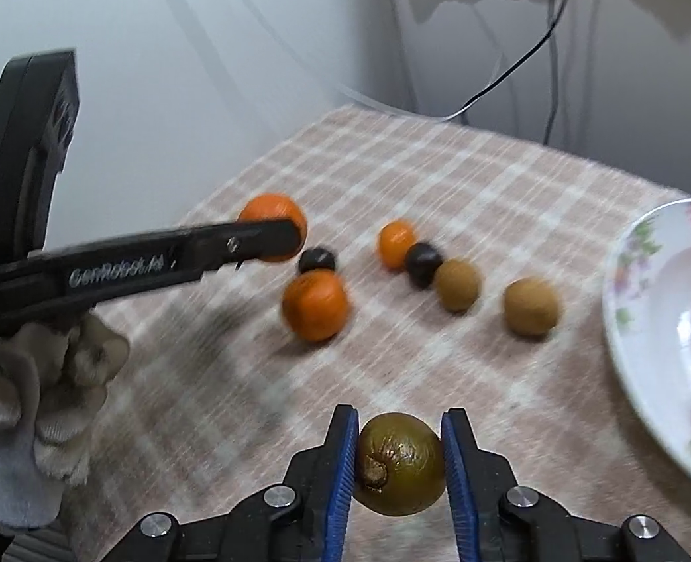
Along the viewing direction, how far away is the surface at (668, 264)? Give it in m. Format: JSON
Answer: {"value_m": 0.162}
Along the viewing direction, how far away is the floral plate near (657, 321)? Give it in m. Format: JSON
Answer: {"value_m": 0.150}
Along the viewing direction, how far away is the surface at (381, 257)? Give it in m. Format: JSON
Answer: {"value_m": 0.247}
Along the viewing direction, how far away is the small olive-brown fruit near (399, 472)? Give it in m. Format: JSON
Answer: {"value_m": 0.102}
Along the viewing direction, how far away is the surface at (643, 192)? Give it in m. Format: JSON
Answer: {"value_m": 0.227}
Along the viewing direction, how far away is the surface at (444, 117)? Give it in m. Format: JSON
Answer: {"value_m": 0.534}
